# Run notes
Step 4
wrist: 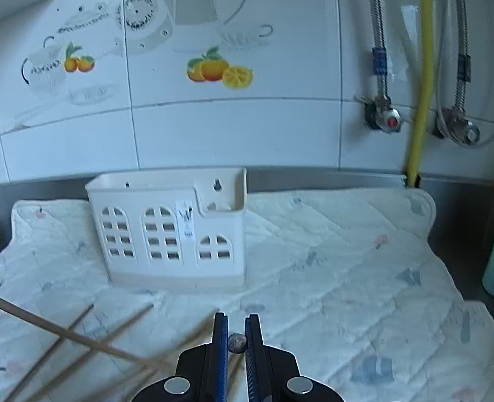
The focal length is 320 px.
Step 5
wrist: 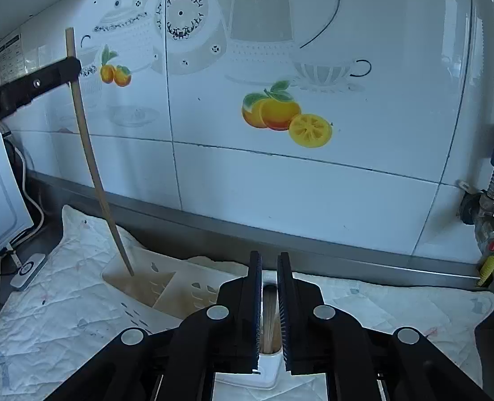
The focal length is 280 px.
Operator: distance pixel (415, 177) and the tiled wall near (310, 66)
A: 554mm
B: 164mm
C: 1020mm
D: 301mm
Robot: B
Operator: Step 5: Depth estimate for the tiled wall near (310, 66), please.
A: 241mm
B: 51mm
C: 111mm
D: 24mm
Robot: A
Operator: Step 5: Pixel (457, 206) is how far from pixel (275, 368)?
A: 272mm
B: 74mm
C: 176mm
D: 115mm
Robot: A
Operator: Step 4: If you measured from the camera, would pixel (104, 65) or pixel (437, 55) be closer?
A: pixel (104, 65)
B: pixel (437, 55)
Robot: B
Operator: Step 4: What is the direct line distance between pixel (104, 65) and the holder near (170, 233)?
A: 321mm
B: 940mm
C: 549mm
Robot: A
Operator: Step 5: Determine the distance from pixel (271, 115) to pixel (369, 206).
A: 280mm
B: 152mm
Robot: B
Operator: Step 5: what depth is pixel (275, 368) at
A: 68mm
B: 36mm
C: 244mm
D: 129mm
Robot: C
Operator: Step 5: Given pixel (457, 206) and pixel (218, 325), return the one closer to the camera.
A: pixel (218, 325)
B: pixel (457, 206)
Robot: A
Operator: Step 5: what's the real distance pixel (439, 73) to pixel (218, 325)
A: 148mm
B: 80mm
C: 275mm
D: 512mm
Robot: C
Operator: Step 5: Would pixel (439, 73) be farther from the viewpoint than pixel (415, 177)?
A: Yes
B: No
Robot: B
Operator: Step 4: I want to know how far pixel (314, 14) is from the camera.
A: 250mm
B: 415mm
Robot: B
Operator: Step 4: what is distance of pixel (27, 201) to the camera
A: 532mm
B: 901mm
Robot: A
